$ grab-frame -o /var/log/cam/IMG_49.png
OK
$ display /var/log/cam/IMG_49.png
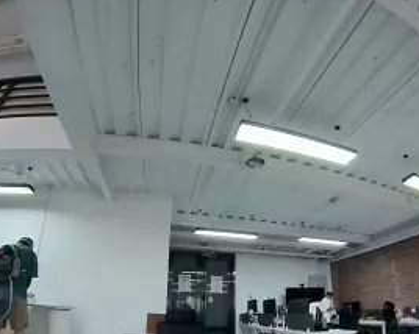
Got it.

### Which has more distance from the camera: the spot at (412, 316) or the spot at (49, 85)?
the spot at (412, 316)

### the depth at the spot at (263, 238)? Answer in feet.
15.2 feet

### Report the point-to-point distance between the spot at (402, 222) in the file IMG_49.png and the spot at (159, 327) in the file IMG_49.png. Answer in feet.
17.3 feet

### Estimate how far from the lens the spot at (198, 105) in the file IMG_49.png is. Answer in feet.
7.7 feet

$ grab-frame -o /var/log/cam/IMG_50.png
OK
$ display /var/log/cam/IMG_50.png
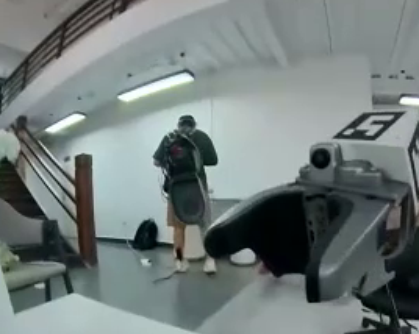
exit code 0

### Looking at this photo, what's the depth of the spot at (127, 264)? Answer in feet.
8.3 feet

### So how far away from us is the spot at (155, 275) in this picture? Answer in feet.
7.1 feet

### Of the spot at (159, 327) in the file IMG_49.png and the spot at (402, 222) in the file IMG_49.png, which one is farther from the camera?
the spot at (402, 222) in the file IMG_49.png

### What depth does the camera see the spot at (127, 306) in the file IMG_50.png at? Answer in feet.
4.8 feet

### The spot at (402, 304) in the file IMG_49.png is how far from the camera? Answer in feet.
11.5 feet

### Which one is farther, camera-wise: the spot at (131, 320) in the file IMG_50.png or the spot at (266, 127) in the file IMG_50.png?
the spot at (266, 127) in the file IMG_50.png

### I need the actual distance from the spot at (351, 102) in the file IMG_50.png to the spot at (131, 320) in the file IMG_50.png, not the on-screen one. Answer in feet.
9.9 feet

